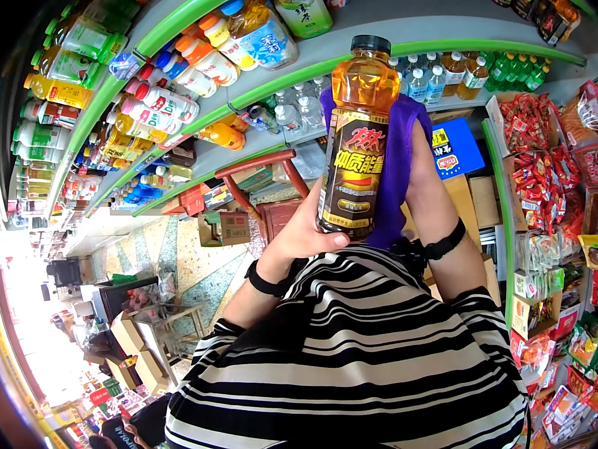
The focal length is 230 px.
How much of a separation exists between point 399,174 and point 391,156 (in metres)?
0.03

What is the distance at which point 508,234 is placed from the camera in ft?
1.93

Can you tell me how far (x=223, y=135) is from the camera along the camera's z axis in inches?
30.34

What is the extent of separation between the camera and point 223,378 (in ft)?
0.65

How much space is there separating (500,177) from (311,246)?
0.81 meters

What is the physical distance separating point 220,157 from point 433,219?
34.95 inches

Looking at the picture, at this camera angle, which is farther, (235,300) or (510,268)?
(510,268)

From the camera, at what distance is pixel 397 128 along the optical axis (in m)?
0.19

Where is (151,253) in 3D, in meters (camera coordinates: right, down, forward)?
(-1.405, 0.273, 1.842)

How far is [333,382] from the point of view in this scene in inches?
6.69

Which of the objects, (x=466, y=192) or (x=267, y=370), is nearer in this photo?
(x=267, y=370)

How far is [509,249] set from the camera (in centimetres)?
58.7

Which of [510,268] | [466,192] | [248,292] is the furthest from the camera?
[466,192]

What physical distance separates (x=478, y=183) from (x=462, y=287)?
783mm

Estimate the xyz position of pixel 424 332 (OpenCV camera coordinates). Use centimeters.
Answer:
(13.4, 11.9, 20.4)

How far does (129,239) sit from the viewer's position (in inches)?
78.01

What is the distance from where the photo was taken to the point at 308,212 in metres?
0.28

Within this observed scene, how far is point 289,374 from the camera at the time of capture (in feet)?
0.62

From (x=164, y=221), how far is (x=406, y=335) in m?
2.03

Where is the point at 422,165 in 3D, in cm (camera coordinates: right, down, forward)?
(13.2, -6.4, 21.6)

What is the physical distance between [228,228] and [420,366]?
1.24 m

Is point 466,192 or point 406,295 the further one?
point 466,192

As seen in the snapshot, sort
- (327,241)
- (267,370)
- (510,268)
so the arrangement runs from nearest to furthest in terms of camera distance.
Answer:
(267,370) < (327,241) < (510,268)
